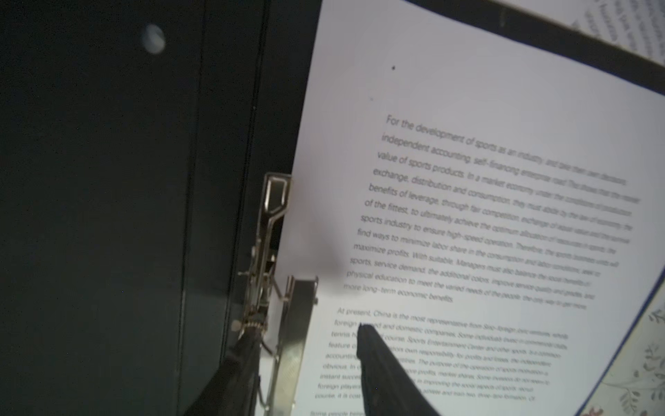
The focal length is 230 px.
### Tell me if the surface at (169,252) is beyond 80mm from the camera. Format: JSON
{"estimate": true}

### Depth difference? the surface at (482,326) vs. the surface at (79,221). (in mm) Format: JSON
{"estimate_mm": 35}

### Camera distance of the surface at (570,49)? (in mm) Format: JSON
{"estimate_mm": 93}

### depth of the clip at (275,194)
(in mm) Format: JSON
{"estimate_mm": 90}

